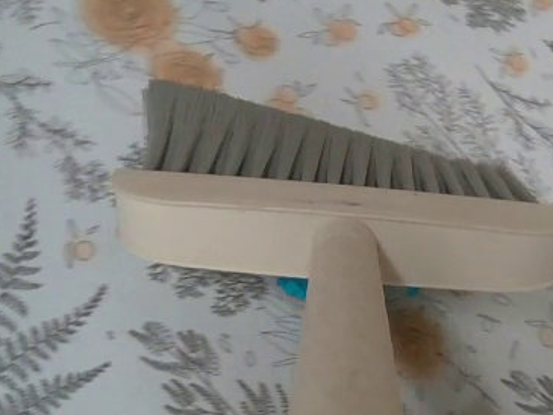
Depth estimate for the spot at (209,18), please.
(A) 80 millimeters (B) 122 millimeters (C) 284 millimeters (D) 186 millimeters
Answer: (C) 284 millimeters
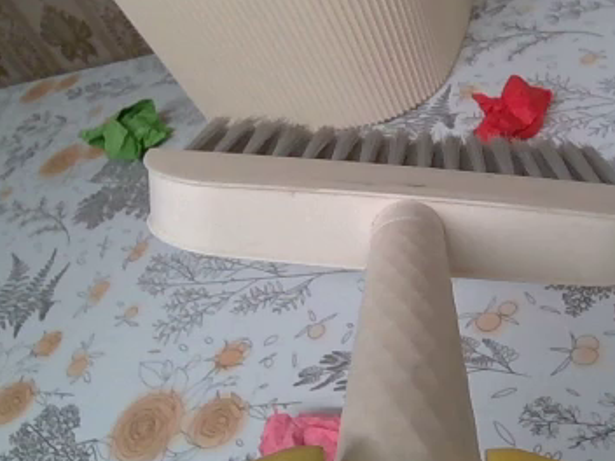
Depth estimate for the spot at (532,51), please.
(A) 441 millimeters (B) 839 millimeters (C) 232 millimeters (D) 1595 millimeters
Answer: (A) 441 millimeters
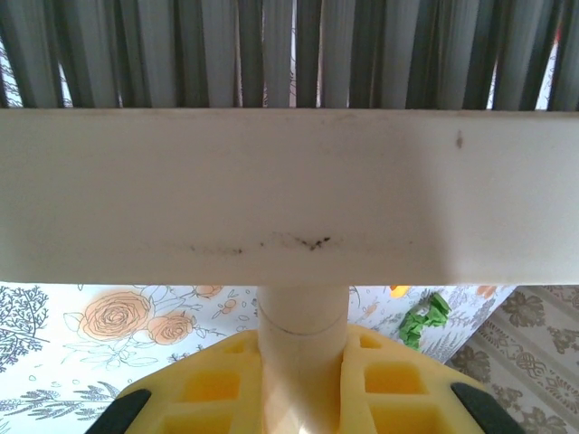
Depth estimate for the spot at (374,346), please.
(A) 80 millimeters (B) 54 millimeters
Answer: (A) 80 millimeters
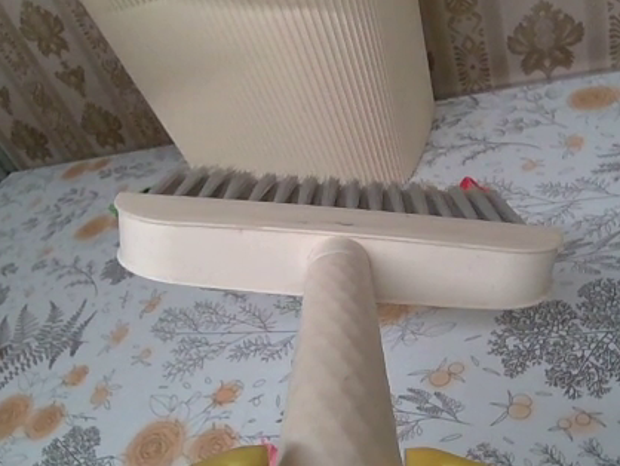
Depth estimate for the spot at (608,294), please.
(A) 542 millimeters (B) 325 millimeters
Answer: (B) 325 millimeters
